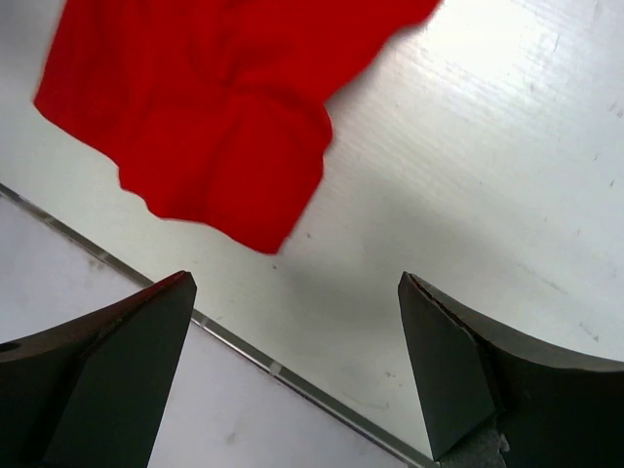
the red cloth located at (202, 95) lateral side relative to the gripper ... left
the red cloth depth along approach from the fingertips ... 13.1 centimeters
